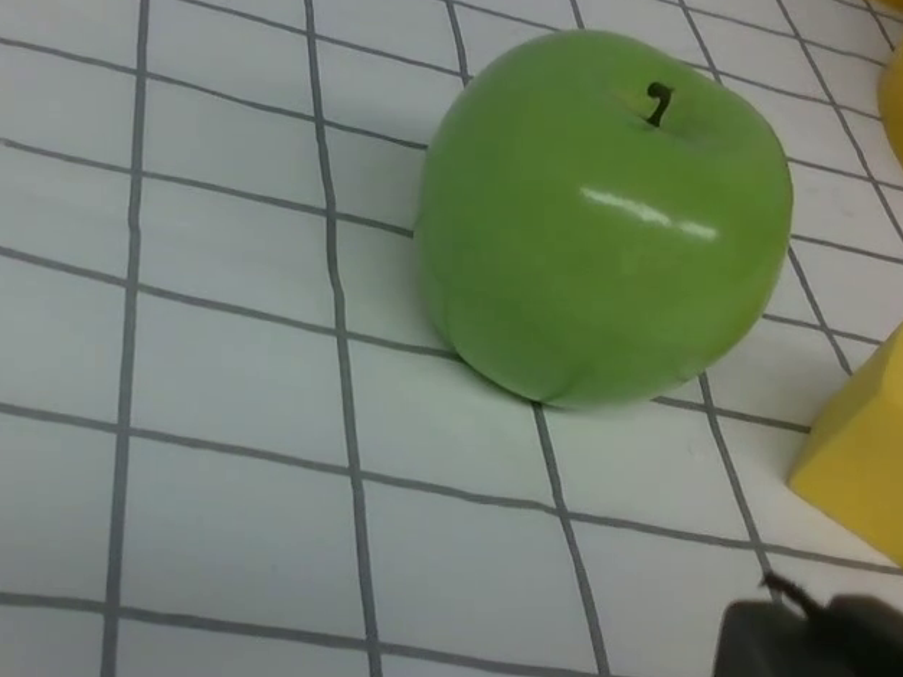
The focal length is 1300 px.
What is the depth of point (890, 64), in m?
0.464
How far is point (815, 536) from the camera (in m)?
0.297
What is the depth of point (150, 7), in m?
0.350
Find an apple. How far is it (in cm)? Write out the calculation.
Position in the image: (608, 170)
Edges: (430, 144), (760, 309)
Span in the image = sqrt((760 - 430)**2 + (309 - 144)**2) = 369 px
Physical span ~ 7.5 cm
Distance = focal length * physical span / span in the image = 1300 * 7.5 / 369 = 26.4 cm
